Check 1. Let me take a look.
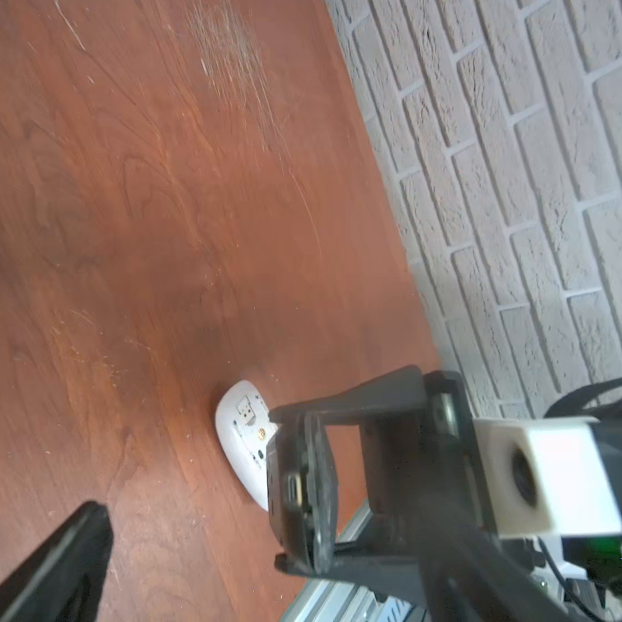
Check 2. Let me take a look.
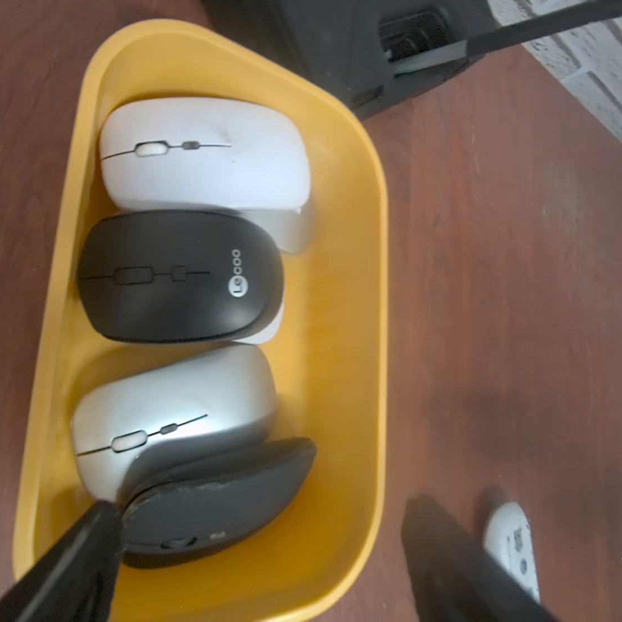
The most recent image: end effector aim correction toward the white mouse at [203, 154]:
1.2 inches left, 2.5 inches up
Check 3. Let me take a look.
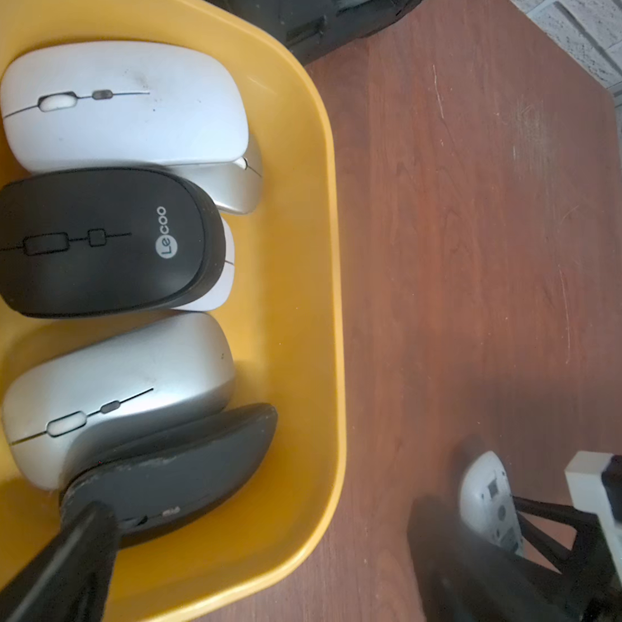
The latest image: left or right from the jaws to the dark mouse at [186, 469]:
Left
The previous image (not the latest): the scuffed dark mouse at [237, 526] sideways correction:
0.6 inches left
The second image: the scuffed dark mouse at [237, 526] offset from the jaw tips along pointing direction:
2.1 inches
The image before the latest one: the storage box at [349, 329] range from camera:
8.9 inches
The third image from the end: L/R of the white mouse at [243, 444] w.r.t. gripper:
Left
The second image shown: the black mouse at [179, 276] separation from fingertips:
3.9 inches
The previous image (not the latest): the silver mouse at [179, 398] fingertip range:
4.0 inches
